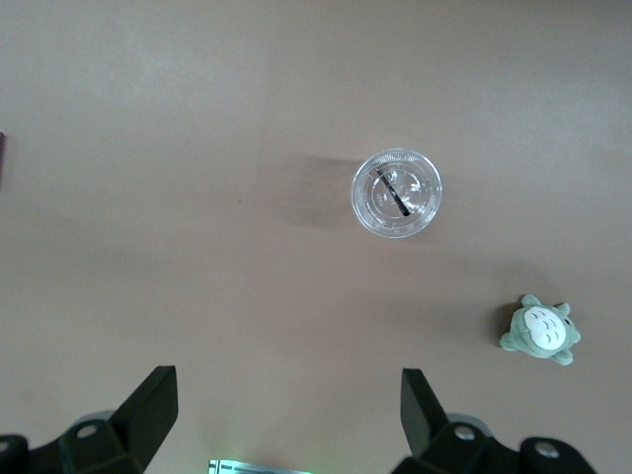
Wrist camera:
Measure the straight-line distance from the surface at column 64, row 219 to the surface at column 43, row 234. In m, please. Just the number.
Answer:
0.043
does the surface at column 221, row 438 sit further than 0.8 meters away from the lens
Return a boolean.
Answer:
False
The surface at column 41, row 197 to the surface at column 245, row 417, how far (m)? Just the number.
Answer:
0.473
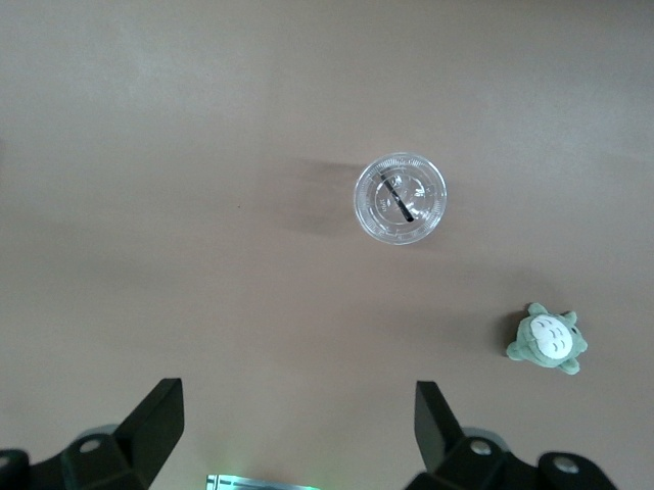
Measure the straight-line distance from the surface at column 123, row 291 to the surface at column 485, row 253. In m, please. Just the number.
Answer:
0.543
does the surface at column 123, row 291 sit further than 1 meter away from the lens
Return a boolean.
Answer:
False
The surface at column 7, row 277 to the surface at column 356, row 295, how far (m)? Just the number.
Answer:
0.519
